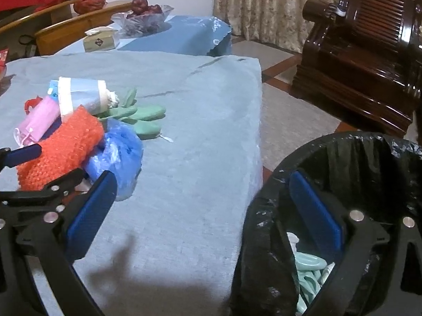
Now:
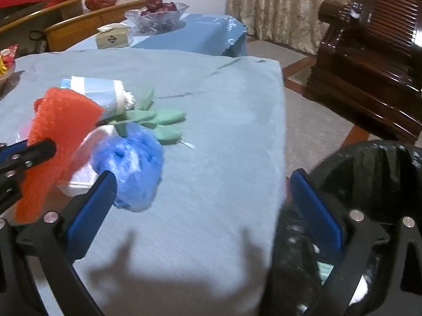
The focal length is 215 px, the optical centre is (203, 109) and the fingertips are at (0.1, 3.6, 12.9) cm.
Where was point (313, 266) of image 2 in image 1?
[286, 252]
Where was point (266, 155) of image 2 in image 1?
[240, 147]
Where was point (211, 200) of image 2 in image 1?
[188, 189]
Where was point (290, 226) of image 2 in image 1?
[260, 211]
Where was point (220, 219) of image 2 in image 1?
[195, 206]
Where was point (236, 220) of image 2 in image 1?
[209, 207]
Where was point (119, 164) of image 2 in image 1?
[100, 155]
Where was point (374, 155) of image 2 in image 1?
[350, 145]
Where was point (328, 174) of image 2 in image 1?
[300, 163]
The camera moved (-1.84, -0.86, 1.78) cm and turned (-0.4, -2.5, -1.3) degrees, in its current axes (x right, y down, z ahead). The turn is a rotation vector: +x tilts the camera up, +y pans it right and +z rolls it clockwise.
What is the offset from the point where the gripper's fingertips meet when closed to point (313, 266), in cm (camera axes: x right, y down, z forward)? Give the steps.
Match in image 1: (286, 252)
Lens distortion: too large to triangulate
Estimated depth ≈ 12.9 cm
Right of the camera ≈ 9.5 cm
Down from the camera ≈ 13.5 cm
From the fingertips = (right, down, depth) − fingertips = (9.5, 13.5, 12.9) − (0.1, 3.6, 12.9) = (9.4, 9.9, 0.0) cm
Between the fingers? no
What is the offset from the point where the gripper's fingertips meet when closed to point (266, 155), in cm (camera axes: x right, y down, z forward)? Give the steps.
Match in image 1: (240, 147)
Lens distortion: too large to triangulate
Estimated depth ≈ 24.3 cm
Right of the camera ≈ 7.5 cm
Down from the camera ≈ 5.5 cm
From the fingertips = (right, down, depth) − fingertips = (7.5, 5.5, 24.3) − (0.1, 3.6, 12.9) = (7.4, 1.9, 11.4) cm
Between the fingers? no
